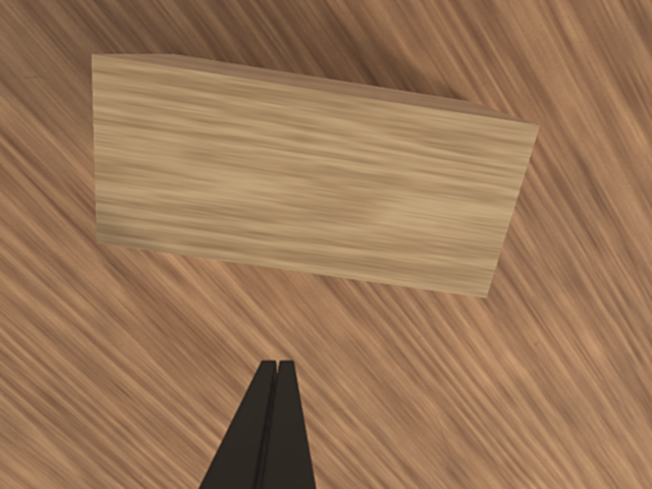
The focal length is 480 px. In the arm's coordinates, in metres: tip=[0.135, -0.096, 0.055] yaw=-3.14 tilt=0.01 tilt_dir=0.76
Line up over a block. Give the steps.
Block: at (303, 172)
Spot straight below the gripper: (299, 243)
Error right in the picture ~ 0.006 m
Error up in the picture ~ 0.051 m
Picture right, in the arm's axes = (cos(yaw), sin(yaw)) = (cos(-3.14), sin(-3.14)) = (-1.000, -0.002)
Picture up, in the arm's axes = (-sin(yaw), cos(yaw)) = (0.002, -1.000)
Move = error right * picture right + error up * picture up = 0.006 * (-1.000, -0.002) + 0.051 * (0.002, -1.000) = (-0.006, -0.051) m
Goal = tip + move = (0.135, -0.096) + (-0.006, -0.051) = (0.129, -0.147) m
Length of the move = sqrt((-0.006)**2 + (-0.051)**2) = 0.051 m
Lined up before moving (within 0.02 m)? 0.051 >= 0.02, so no
